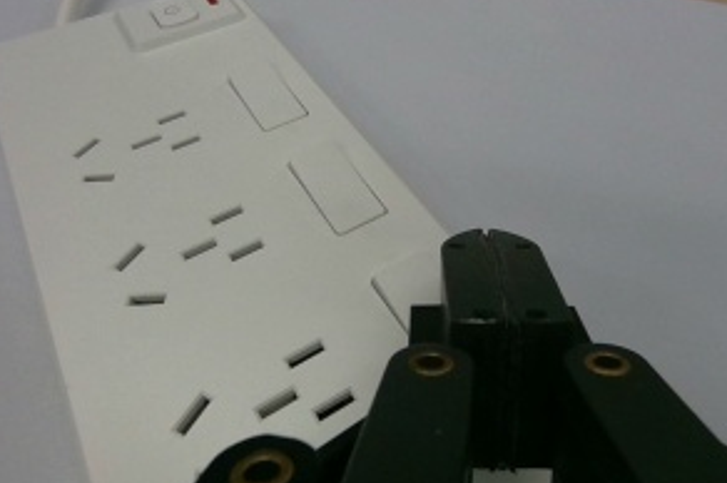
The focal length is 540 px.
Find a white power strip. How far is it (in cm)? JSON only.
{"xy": [235, 240], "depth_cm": 12.7}
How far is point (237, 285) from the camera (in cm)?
11.9
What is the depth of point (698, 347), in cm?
13.8
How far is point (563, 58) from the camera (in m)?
0.214
